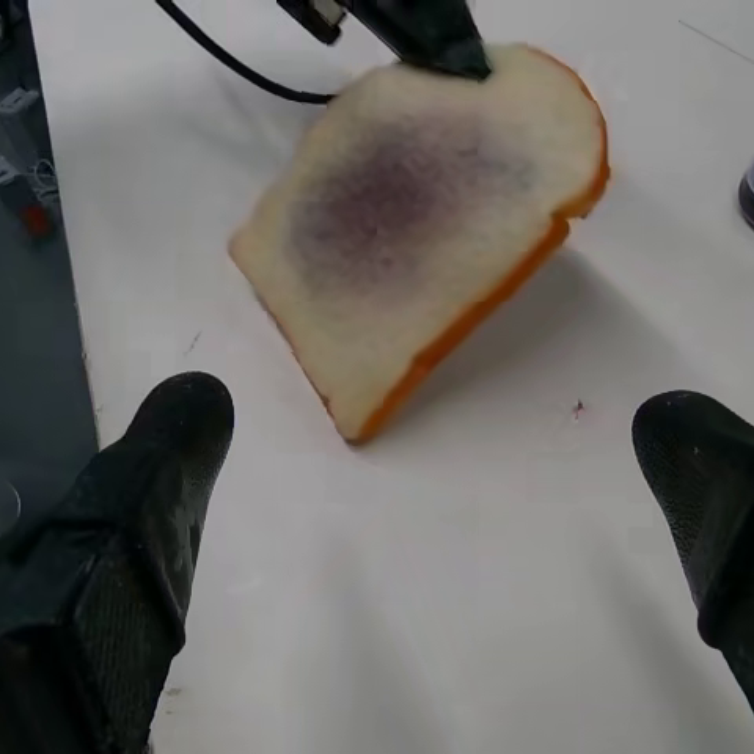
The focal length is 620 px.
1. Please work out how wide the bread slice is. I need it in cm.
roughly 13.3 cm
